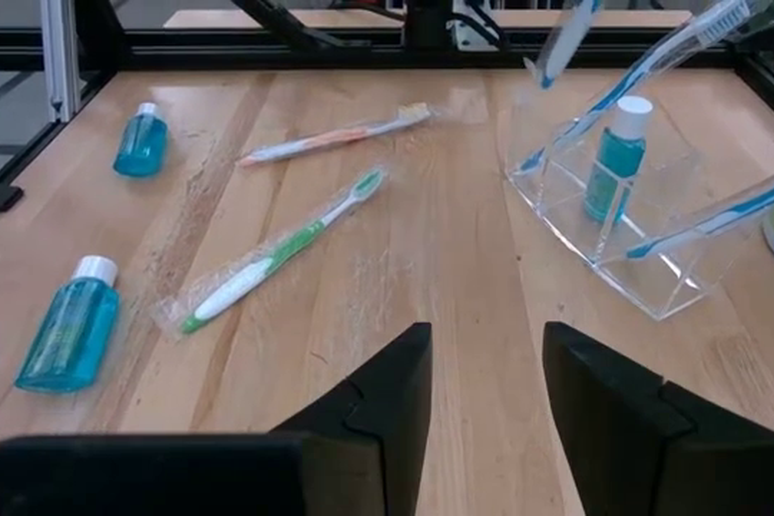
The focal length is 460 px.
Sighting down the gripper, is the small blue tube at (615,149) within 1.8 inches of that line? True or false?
false
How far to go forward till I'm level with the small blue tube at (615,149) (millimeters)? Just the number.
218
